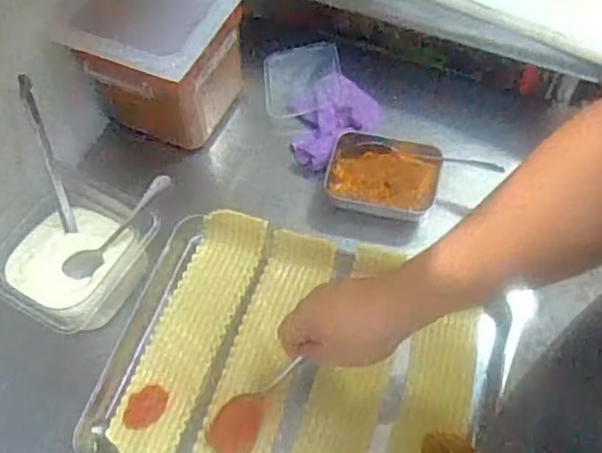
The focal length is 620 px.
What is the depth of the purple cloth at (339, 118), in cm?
83.9
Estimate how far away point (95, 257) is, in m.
0.693
